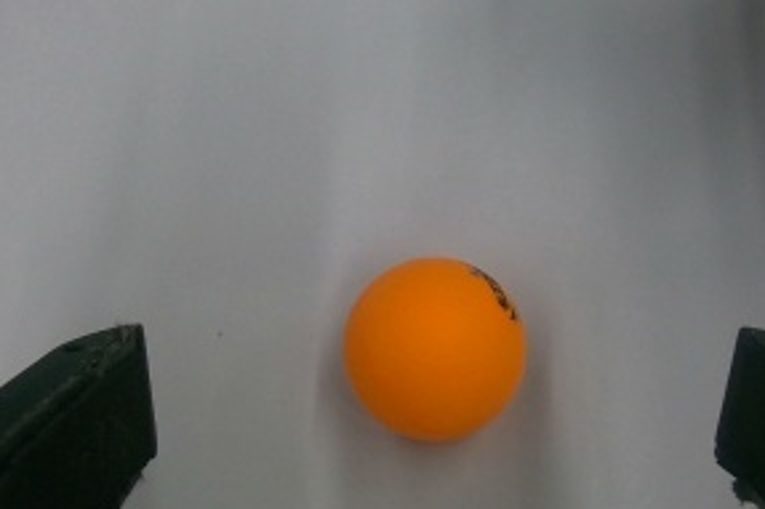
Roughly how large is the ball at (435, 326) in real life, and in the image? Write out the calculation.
Physical span ≈ 3.8 cm
Edges: (435, 259), (435, 441)
Span in pixels = 441 - 259 = 182 px
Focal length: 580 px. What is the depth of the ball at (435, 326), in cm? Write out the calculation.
Depth = focal length * physical span / span in pixels = 580 * 3.8 / 182 = 12.1 cm
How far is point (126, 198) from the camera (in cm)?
17.8
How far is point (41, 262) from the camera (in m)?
0.175
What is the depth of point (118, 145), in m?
0.184
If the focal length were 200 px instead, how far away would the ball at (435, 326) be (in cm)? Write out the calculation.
Depth = focal length * physical span / span in pixels = 200 * 3.8 / 182 = 4.2 cm
